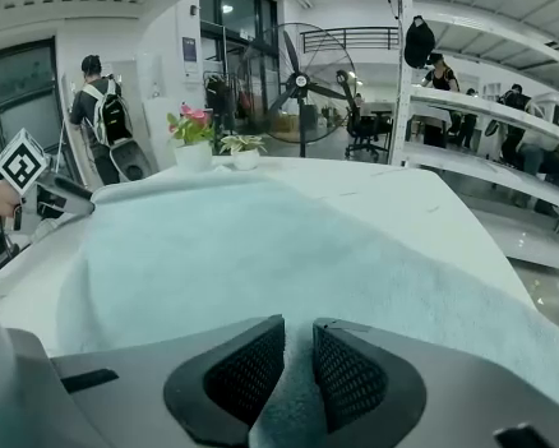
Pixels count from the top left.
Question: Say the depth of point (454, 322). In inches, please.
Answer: 3.6

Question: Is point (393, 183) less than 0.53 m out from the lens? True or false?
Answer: true

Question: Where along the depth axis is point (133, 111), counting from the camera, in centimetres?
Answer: 195.3

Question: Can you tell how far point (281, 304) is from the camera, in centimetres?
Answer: 12.9

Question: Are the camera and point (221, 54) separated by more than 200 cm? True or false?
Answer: true

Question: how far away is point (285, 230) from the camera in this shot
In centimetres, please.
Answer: 20.7

